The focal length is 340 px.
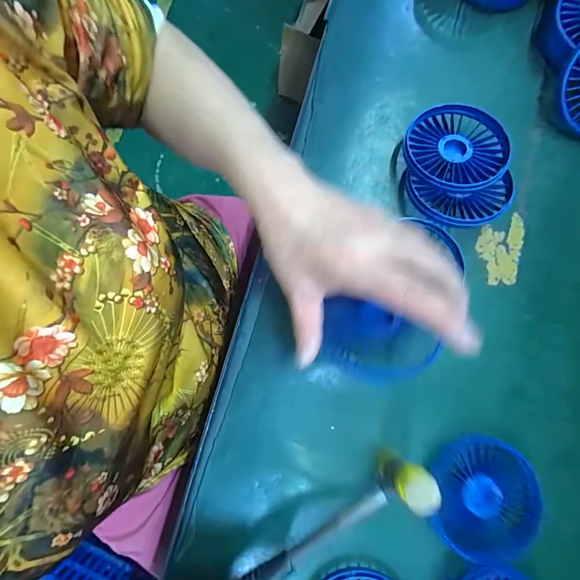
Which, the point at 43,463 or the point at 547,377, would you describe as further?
the point at 547,377

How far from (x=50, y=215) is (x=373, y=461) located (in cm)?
27.8

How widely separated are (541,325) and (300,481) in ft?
0.808

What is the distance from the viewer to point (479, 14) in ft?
1.152

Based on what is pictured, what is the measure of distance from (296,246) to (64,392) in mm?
154

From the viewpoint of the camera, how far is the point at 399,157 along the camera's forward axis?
0.328 m

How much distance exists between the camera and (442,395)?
0.913ft

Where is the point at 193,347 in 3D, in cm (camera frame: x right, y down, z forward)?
(-9.0, 5.4, 31.9)

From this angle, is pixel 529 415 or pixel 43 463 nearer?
pixel 43 463

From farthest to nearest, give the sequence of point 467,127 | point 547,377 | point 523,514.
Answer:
point 467,127 → point 547,377 → point 523,514

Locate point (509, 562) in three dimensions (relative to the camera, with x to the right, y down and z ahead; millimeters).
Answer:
(164, 203, 253)

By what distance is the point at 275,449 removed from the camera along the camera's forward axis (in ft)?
0.911

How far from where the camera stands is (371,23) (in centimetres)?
34.3

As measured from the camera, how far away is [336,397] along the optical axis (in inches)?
11.19

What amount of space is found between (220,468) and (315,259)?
18.8 centimetres

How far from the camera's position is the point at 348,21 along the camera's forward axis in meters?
0.333

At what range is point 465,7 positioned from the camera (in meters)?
0.348

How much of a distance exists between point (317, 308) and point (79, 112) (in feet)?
0.571

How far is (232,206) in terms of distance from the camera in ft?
1.630

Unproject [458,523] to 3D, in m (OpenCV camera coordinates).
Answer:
(0.129, 0.180, 0.260)

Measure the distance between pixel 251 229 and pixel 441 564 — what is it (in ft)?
1.414

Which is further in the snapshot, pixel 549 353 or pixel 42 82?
pixel 549 353

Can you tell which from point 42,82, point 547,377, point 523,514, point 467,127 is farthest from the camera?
point 467,127
